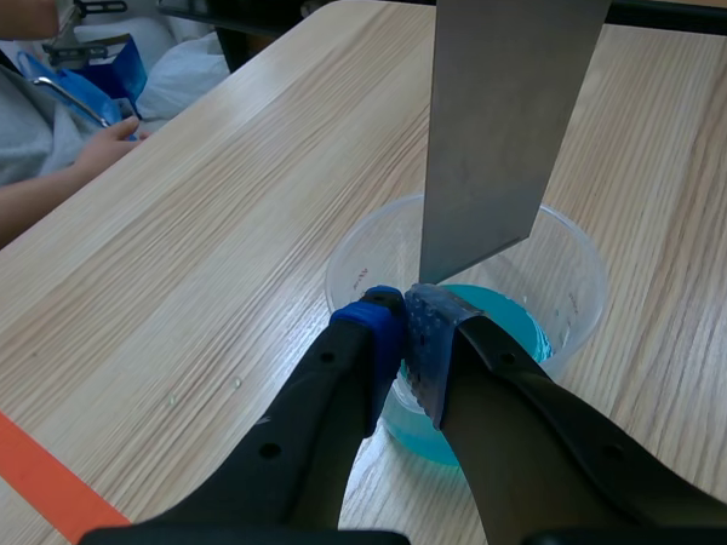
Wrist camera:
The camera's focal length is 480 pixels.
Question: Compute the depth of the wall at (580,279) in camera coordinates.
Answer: Measured from the camera, the wall at (580,279) is 168 millimetres away.

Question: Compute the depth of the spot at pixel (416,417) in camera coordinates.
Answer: Measured from the camera, the spot at pixel (416,417) is 169 millimetres away.

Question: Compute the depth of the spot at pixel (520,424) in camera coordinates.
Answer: Measured from the camera, the spot at pixel (520,424) is 77 millimetres away.

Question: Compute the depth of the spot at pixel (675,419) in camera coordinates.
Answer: Measured from the camera, the spot at pixel (675,419) is 206 millimetres away.

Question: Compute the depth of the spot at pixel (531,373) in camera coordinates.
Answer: Measured from the camera, the spot at pixel (531,373) is 83 millimetres away.

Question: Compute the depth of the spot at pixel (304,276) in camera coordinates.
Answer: Measured from the camera, the spot at pixel (304,276) is 288 millimetres away.

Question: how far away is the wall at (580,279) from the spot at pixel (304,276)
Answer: distance from the spot at pixel (304,276) to the wall at (580,279) is roughly 164 millimetres

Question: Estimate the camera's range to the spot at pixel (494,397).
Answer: The depth of the spot at pixel (494,397) is 84 millimetres.

